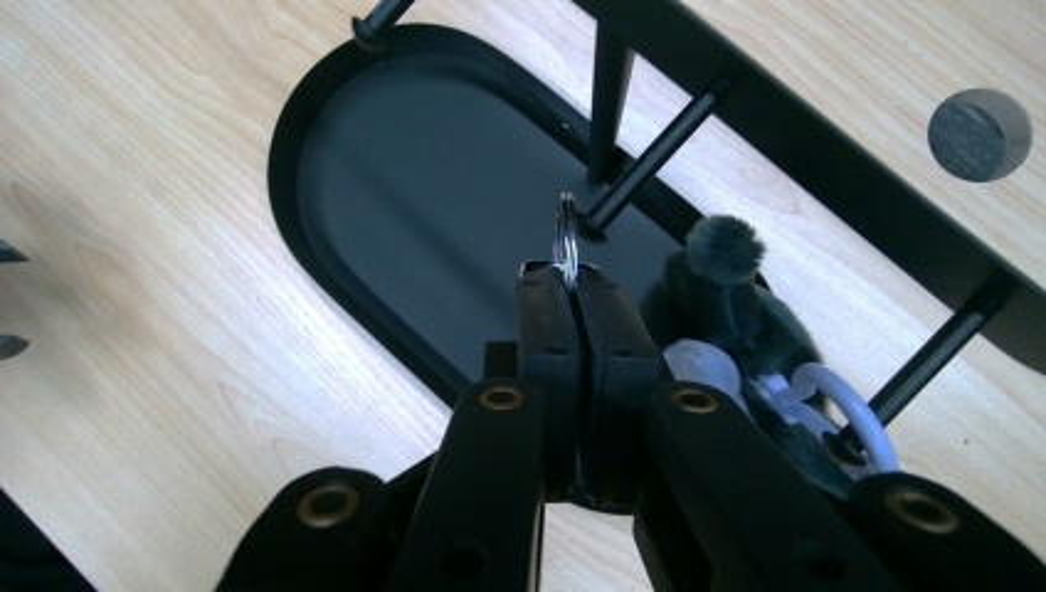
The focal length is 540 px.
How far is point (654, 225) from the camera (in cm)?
29.0
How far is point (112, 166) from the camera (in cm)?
32.7
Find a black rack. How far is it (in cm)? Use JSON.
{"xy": [803, 136], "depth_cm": 10.3}
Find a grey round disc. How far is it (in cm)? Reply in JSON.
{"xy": [980, 134], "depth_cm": 28.0}
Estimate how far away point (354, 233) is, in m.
0.307
